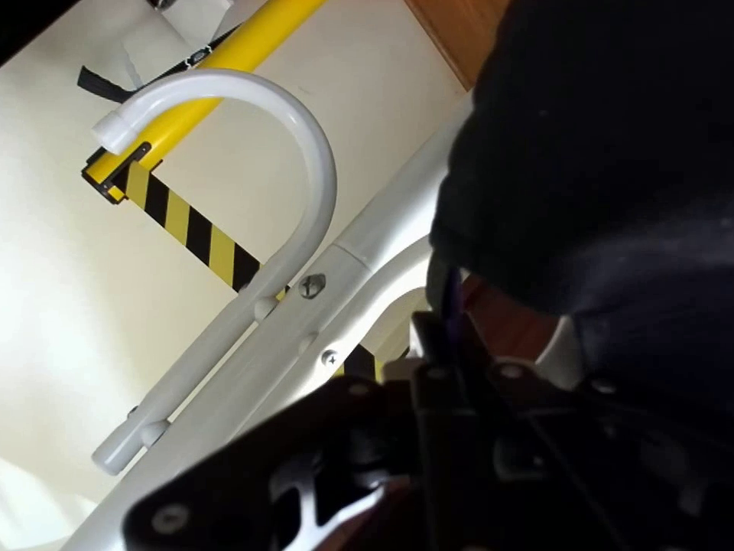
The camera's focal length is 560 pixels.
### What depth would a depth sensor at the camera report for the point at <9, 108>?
127.2 cm

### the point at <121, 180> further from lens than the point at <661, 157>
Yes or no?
yes

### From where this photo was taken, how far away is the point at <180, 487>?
8.9 cm

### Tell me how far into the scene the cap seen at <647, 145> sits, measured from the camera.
11.4 cm

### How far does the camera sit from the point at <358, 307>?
26.9 cm

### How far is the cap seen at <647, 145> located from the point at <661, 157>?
0.4 cm

